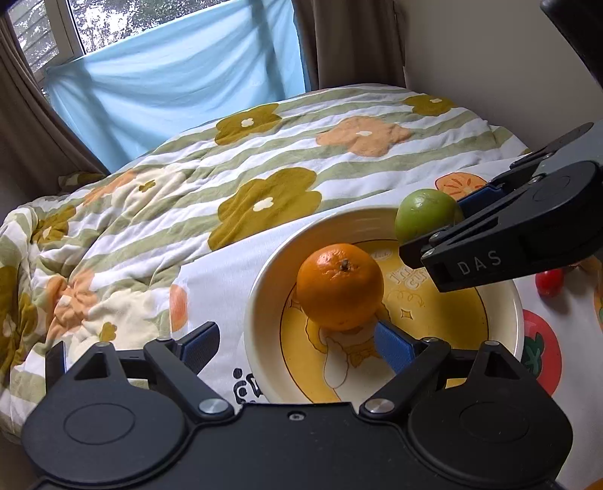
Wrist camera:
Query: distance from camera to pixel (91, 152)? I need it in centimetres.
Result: 109
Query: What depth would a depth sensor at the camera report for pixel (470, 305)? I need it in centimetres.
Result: 19
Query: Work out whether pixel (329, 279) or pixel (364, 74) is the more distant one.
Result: pixel (364, 74)
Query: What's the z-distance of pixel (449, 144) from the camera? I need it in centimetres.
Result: 69
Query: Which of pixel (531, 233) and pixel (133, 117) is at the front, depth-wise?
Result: pixel (531, 233)
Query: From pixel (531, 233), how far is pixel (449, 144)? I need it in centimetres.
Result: 80
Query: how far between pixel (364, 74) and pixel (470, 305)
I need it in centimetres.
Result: 147
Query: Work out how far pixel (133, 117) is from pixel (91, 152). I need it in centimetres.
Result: 30
